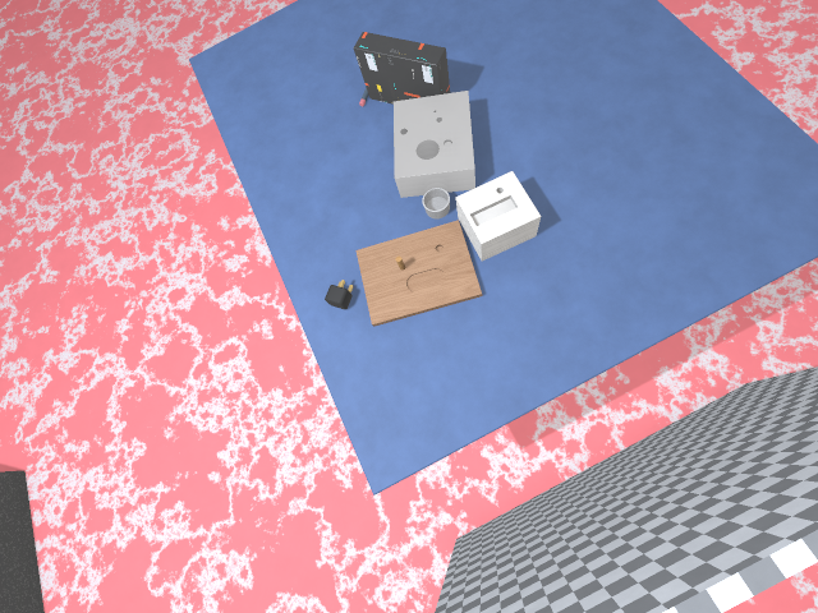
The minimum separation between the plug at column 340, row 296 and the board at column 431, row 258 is 1.9 cm.
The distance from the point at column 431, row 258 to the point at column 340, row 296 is 17.8 cm.
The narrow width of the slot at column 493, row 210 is 2.7 cm.
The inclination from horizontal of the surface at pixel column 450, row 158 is 0 deg.
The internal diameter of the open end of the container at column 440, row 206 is 4.6 cm.
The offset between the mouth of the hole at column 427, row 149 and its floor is 4.8 cm.
